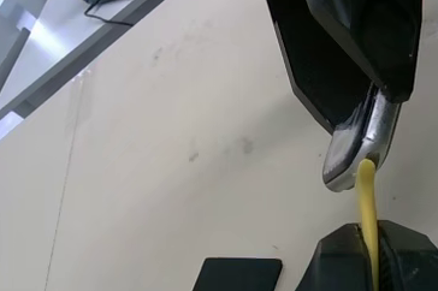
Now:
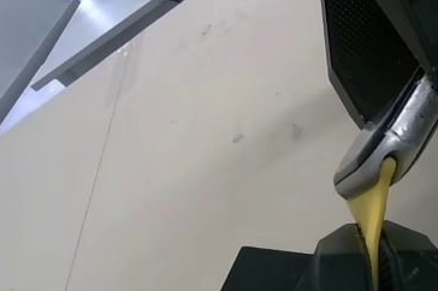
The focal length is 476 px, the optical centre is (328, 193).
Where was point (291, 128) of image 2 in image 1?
[243, 142]
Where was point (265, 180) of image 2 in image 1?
[221, 194]
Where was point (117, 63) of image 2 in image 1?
[73, 91]
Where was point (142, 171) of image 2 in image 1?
[106, 195]
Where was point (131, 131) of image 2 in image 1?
[93, 157]
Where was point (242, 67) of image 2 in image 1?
[194, 88]
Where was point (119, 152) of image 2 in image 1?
[82, 178]
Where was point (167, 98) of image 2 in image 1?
[125, 122]
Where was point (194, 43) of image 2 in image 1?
[147, 67]
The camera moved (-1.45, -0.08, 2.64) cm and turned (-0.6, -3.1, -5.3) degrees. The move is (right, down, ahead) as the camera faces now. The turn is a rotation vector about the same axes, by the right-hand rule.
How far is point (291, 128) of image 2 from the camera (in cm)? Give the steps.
In image 1: (243, 142)
Lens distortion: small
With the camera's turn undone = (243, 142) rotated by (0.6, 3.1, 5.3) degrees = (274, 131)
Disparity in x = 274 - 291 = -17 px
Pixels from centre = 274 - 328 = -54 px
Depth = (focal length · move right - pixels from centre · move ahead) / disparity = (476 · (-1.45) - (-54) · 2.64) / (-17) = (-690.2 - (-142.56)) / (-17) = -547.64 / (-17) = 32.2 cm
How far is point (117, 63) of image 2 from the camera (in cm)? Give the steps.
In image 1: (73, 91)
Lens distortion: small
With the camera's turn undone = (73, 91) rotated by (0.6, 3.1, 5.3) degrees = (115, 67)
Disparity in y = 67 - 63 = 4 px, too small to triangulate
Estimated depth ≈ 63.9 cm
